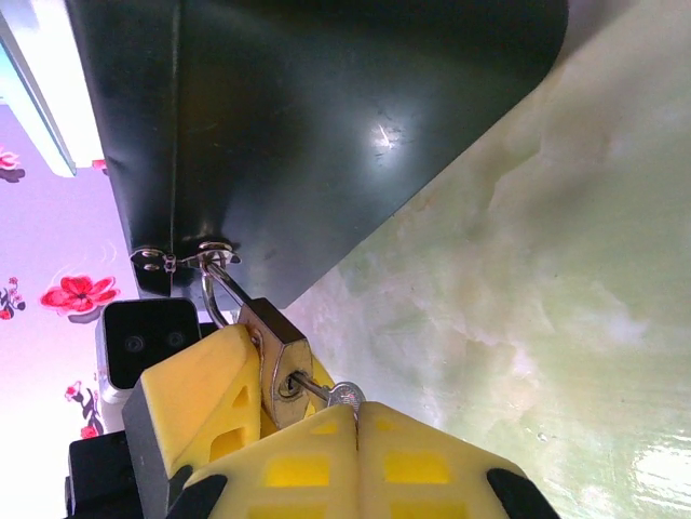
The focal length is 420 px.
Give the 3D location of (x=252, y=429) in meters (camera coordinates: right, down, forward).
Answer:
(-0.027, 0.047, 0.117)

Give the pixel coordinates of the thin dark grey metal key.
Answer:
(343,395)

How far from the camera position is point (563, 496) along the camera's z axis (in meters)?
0.13

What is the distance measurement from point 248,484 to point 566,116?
0.11 meters

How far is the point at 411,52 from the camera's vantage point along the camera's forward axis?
0.08 metres

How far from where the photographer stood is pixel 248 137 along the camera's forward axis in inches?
3.68

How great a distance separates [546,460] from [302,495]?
10.4cm

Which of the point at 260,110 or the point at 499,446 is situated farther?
the point at 499,446

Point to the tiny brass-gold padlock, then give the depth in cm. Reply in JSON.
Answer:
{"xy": [279, 362], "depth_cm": 10.8}

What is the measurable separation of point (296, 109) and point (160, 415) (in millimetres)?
88

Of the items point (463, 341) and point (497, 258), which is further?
point (463, 341)

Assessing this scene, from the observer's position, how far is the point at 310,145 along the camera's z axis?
0.331 feet

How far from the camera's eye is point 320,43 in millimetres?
74

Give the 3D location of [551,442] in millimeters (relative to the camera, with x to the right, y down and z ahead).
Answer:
(63, 56, 129)

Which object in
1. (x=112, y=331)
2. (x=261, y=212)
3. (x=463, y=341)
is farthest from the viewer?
(x=112, y=331)

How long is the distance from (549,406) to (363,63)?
111mm

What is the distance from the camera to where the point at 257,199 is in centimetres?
12.1

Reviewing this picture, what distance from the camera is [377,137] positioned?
4.12 inches

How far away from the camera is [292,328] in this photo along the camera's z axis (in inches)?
4.47
